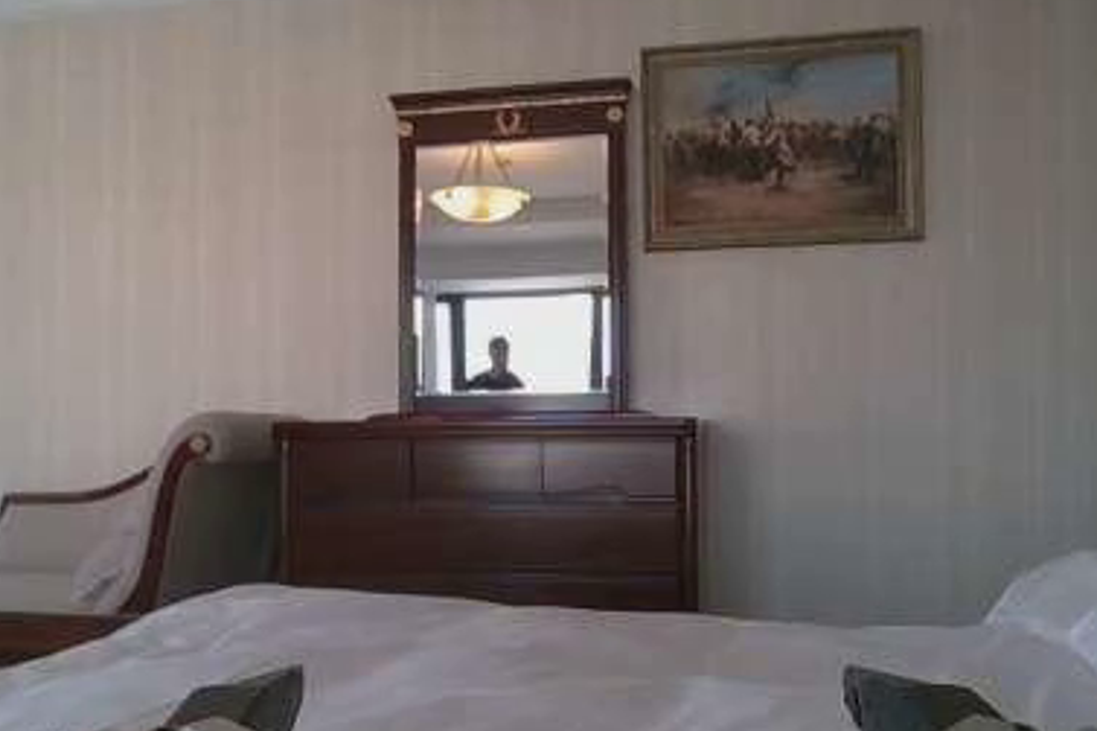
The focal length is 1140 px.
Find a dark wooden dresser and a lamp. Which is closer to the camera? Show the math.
Dark wooden dresser: pixel (531, 508), depth ~ 297.5 cm
Lamp: pixel (481, 199), depth ~ 345.3 cm
Compare the depths: 297.5 < 345.3
Closer: dark wooden dresser
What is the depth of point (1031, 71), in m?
3.16
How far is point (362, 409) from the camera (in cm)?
357.7
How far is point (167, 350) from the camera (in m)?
3.72
